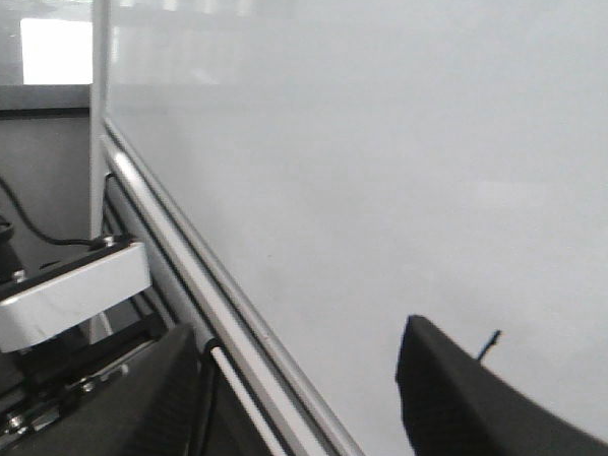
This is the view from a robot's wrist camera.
Input: Work out how far the spot at column 169, row 441 is from the camera's viewpoint.
Output: 0.090 m from the camera.
Input: What's the z-distance of the spot at column 2, row 222 from the camera?
Output: 0.266 m.
Input: Check: the spot at column 153, row 103 nearer than 0.4 m to camera? (Y/N)
Output: N
Input: What's the z-distance of the spot at column 549, row 143 from the camera?
Output: 0.209 m from the camera.
Input: How far is the spot at column 228, row 189 from me, looking through this camera?
Output: The spot at column 228, row 189 sits about 0.454 m away.
Input: Tell me the distance from the camera to the spot at column 361, row 64.
Output: I'd estimate 0.292 m.
Input: How far off is the spot at column 520, row 164 from whoever took this picture?
Output: Looks like 0.221 m.
